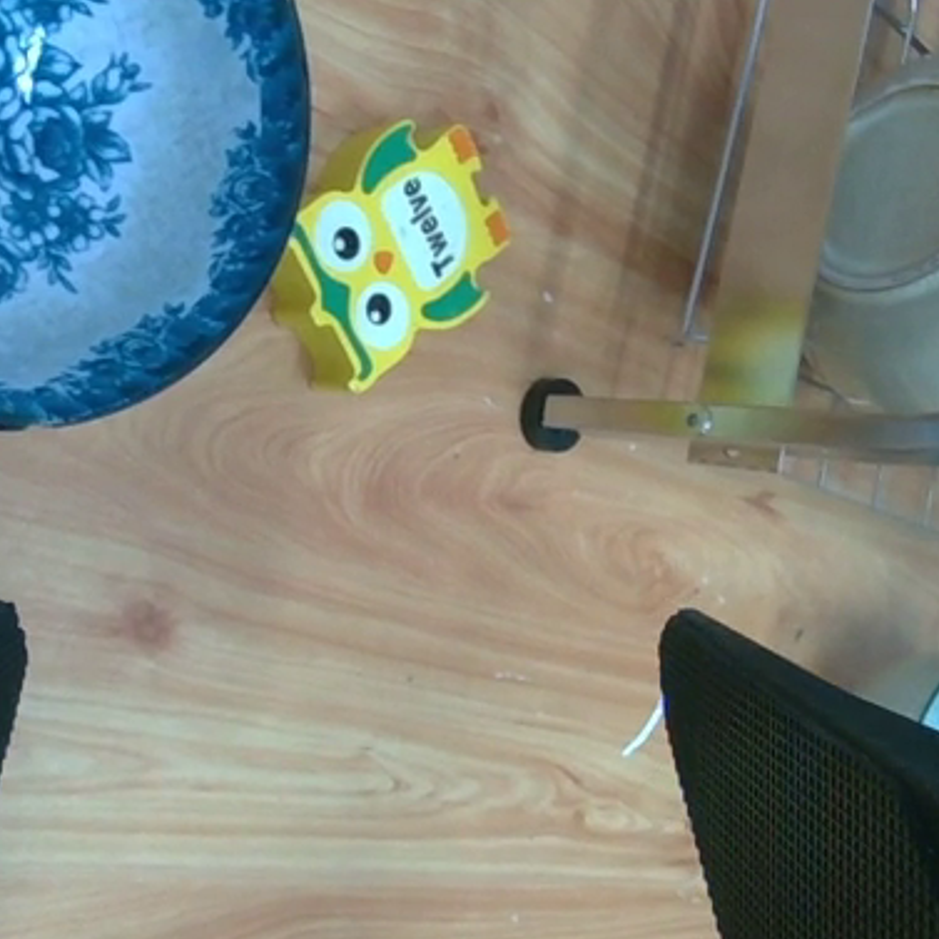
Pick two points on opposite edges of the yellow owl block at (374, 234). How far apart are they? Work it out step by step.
Real size ≈ 5.1 cm
Opposite edges: (327, 168), (441, 328)
Apparent size = √((441 - 327)² + (328 - 168)²) = 196 px
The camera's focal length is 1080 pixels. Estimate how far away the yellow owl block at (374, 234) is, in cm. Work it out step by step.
Distance = focal length · real size / apparent size = 1080 · 5.1 / 196 = 28.1 cm
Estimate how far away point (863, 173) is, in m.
0.29
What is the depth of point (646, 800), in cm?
39.4
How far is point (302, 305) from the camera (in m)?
0.27
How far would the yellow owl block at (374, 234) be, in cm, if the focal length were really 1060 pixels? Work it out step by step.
Distance = focal length · real size / apparent size = 1060 · 5.1 / 196 = 27.6 cm
